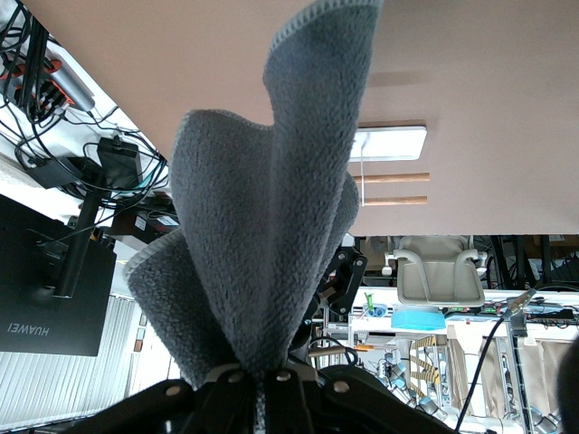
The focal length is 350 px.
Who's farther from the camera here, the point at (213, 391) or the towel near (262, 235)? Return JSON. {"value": "towel near (262, 235)"}
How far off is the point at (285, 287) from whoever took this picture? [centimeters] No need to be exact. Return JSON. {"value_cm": 13}
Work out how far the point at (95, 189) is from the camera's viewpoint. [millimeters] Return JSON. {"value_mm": 882}
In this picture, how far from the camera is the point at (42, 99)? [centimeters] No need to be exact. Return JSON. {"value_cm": 57}
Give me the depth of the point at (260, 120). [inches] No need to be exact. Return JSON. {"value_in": 25}
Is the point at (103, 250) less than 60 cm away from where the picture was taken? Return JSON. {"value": false}
